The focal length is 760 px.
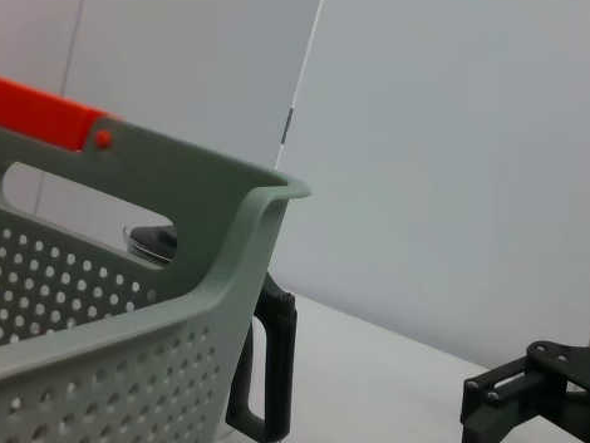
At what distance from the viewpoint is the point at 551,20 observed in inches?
30.79

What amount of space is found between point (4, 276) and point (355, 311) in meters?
0.537

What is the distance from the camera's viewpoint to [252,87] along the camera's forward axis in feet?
2.888

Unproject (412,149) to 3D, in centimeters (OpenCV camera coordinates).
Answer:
(13.1, -8.0, 84.5)

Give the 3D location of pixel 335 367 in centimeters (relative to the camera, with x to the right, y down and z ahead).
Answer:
(3.7, 13.2, 69.6)

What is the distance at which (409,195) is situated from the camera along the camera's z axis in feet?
2.789

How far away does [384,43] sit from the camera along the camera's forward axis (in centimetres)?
84.8

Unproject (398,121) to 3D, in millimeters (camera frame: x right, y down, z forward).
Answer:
(116, -112, 849)

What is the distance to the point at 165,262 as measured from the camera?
1.497ft

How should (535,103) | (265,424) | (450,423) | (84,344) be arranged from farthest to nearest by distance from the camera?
(535,103) > (450,423) > (265,424) > (84,344)

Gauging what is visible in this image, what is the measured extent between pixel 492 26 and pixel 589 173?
0.605ft

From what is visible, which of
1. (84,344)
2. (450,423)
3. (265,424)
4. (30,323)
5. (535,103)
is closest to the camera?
(84,344)

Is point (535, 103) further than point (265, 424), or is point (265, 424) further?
point (535, 103)

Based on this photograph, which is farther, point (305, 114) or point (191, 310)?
point (305, 114)

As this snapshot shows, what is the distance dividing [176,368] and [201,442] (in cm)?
6.0

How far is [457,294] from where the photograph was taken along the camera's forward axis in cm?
83.8

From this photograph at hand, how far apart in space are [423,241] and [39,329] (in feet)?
1.739

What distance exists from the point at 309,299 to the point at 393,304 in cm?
10.2

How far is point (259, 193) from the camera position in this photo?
268mm

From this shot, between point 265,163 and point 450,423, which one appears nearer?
point 450,423

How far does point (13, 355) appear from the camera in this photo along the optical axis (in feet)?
0.568

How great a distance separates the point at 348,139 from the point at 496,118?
0.548 ft

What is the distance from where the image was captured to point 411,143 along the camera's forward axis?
0.845 m
